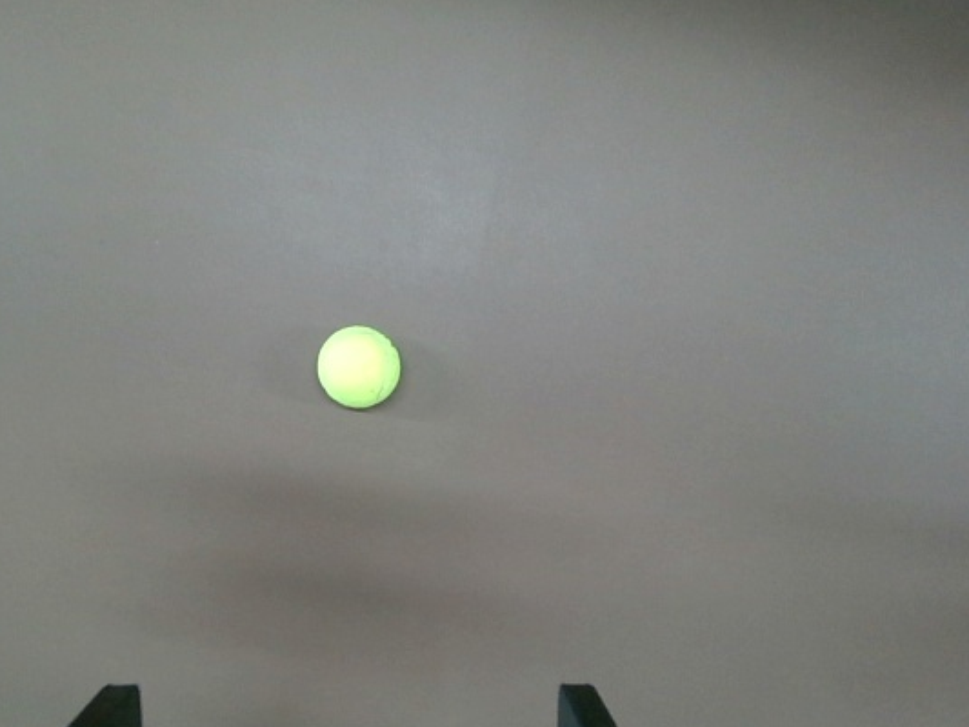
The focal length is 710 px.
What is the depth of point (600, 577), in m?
0.619
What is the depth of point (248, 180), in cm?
57.3
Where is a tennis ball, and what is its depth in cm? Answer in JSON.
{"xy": [357, 357], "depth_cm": 55.5}
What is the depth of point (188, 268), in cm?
58.4
